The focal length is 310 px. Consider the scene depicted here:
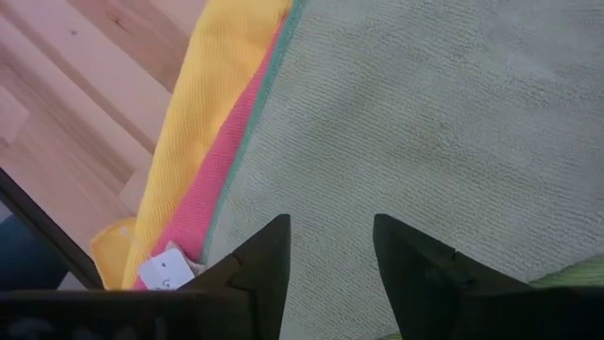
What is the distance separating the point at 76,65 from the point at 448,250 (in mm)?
275

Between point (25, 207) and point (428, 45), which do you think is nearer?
point (428, 45)

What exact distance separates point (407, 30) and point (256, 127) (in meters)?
0.087

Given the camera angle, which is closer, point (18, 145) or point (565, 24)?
point (565, 24)

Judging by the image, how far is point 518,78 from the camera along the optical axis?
129mm

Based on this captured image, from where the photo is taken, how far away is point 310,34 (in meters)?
0.151

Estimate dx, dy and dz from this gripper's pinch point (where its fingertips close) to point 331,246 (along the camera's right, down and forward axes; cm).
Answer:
(0.3, 1.8, 4.3)

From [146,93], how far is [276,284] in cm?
19.3

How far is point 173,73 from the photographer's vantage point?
0.212m

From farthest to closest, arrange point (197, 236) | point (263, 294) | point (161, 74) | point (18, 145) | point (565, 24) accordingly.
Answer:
point (18, 145) → point (161, 74) → point (197, 236) → point (565, 24) → point (263, 294)

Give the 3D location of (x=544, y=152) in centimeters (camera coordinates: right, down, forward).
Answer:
(9.8, -0.8, 12.3)

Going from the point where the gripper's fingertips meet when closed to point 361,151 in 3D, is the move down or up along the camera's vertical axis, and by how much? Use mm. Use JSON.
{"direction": "up", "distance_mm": 28}

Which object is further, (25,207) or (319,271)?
(25,207)

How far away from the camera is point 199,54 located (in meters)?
0.187

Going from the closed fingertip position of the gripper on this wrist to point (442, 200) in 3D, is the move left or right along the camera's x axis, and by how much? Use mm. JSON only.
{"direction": "right", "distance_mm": 51}

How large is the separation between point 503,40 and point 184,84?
17.2 centimetres

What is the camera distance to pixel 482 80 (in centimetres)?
13.2

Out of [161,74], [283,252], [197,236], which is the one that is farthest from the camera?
[161,74]

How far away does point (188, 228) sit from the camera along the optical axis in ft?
0.624

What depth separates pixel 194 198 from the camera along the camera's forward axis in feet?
0.619

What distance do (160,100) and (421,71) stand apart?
17.2cm

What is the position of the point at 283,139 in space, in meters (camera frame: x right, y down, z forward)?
(-0.010, -0.017, 0.157)

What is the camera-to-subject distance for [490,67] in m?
0.132

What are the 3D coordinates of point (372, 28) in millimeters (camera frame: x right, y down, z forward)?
(32, -66, 142)

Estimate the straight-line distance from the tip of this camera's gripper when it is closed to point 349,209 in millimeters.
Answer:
41

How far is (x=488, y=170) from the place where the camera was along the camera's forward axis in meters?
0.130
